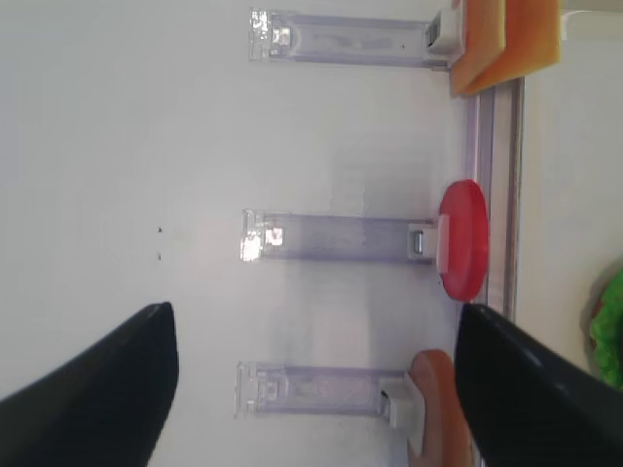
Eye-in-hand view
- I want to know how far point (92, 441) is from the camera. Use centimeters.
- The depth is 8.0 cm.
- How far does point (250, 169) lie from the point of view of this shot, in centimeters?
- Roughly 36.8 cm from the viewpoint.
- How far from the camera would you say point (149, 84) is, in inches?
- 14.6 in from the camera.
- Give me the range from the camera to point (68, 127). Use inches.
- Close to 14.4 in.
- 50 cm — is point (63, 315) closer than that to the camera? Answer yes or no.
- yes
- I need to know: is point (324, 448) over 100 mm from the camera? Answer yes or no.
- yes
